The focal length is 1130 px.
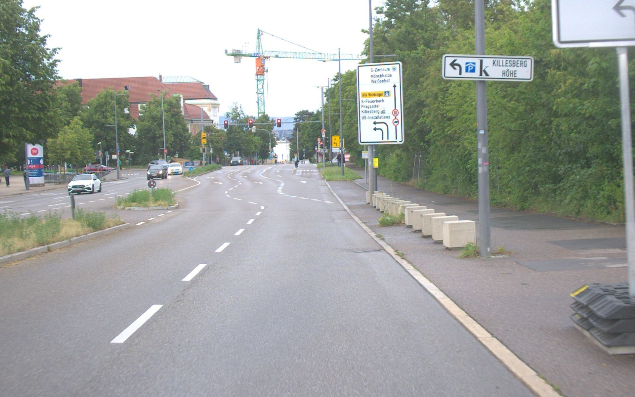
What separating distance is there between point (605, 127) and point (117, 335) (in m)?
17.7

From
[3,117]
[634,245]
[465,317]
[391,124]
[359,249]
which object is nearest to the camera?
[465,317]

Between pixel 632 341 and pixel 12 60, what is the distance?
22.0 metres

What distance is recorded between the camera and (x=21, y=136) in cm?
2936

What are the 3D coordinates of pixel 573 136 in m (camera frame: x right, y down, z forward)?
(6.77, -1.52, 29.65)

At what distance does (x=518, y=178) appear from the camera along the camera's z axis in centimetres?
3329

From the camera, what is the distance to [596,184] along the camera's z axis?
1053 inches

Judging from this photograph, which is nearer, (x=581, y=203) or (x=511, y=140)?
(x=581, y=203)

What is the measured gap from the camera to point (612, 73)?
979 inches

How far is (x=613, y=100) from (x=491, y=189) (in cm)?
1794

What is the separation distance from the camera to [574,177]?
94.0ft

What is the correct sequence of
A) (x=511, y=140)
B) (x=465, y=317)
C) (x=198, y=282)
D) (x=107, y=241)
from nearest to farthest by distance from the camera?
(x=465, y=317) < (x=198, y=282) < (x=107, y=241) < (x=511, y=140)

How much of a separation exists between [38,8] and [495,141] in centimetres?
1435

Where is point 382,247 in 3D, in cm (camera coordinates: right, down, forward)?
(137, 106, 2302)

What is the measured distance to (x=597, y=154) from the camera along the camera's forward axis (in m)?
28.9

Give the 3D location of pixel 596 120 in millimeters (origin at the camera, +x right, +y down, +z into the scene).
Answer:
(6837, -1786, 27558)

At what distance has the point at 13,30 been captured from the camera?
2888 cm

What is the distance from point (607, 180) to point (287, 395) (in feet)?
63.6

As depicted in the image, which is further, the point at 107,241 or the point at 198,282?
the point at 107,241

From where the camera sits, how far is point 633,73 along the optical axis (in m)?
24.5

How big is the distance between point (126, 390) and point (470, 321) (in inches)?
181

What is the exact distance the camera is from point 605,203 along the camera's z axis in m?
25.9

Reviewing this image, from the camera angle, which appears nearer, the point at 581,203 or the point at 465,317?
the point at 465,317
